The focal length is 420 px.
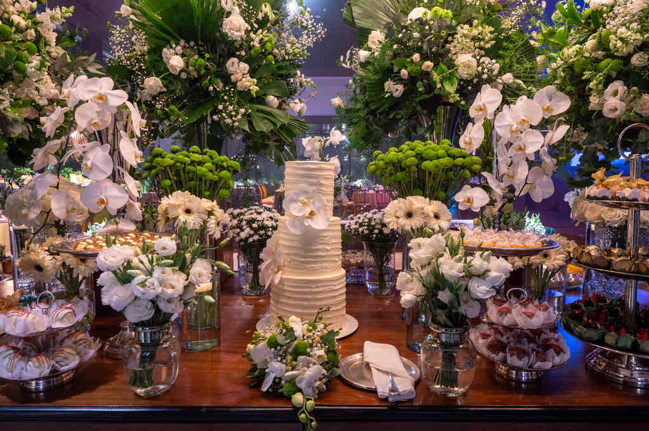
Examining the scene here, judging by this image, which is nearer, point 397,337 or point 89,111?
point 89,111

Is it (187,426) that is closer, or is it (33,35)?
(187,426)

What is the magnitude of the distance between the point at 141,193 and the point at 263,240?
1.72 feet

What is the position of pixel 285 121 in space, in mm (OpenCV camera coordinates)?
(-169, -406, 1836)

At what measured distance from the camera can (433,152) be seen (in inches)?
52.6

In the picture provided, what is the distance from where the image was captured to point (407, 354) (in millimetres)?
1219

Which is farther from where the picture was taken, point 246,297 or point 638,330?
point 246,297

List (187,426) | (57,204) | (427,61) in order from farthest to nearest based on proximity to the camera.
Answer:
1. (427,61)
2. (57,204)
3. (187,426)

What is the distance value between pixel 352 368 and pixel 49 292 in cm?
79

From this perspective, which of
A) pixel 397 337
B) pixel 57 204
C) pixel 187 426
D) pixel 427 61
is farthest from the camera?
pixel 427 61

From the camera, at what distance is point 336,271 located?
137cm

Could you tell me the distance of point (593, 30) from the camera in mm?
1462

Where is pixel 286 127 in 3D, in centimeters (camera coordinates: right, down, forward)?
(-18, -42, 202)

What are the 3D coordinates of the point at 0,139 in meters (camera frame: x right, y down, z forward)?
(-0.95, -0.22, 1.24)

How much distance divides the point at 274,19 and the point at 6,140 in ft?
3.87

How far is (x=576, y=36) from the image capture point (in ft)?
4.89

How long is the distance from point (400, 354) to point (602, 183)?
70 centimetres

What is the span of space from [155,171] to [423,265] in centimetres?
88

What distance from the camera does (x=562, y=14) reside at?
151 centimetres

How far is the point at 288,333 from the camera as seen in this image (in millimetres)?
975

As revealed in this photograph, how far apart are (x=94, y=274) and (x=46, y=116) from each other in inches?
23.0

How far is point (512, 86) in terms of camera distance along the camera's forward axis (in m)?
1.76

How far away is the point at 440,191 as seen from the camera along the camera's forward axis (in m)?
1.40
